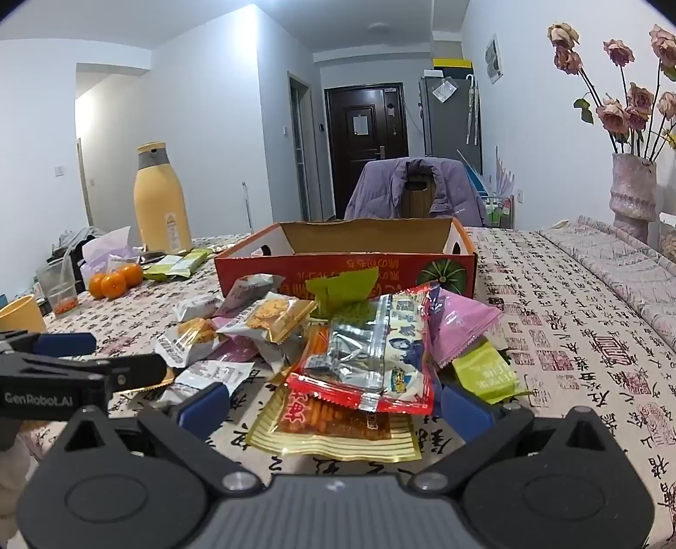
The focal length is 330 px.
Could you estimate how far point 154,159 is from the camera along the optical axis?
2.322ft

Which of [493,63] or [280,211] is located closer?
[493,63]

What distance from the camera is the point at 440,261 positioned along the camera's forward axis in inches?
13.80

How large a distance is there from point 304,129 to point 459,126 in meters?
2.049

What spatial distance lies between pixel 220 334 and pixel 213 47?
3442mm

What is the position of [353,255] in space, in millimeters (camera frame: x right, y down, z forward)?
(18, -21, 370)

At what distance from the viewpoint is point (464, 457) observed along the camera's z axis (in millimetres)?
59

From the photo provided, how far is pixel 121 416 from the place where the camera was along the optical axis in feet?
0.749

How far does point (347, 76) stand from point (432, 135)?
7.523 feet

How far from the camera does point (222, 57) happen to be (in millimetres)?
2551

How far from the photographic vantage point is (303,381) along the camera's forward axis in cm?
20.1

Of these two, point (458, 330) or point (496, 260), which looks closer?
point (458, 330)

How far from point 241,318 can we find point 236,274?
0.409 feet

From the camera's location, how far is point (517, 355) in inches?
10.74

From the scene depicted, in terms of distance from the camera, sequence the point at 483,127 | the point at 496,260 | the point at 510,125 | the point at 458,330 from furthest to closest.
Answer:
the point at 483,127 > the point at 510,125 > the point at 496,260 > the point at 458,330

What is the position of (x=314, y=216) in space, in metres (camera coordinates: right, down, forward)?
(-0.311, -0.775, 4.319)

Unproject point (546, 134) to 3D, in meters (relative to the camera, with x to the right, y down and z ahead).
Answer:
(1.016, -0.723, 1.262)

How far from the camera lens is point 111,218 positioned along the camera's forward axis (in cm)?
337.7

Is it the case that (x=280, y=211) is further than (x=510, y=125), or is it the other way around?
(x=280, y=211)

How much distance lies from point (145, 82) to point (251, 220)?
2.170 m

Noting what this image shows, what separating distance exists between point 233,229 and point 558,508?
332.8cm

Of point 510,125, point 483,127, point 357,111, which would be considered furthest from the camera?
point 357,111

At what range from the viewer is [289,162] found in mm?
3470
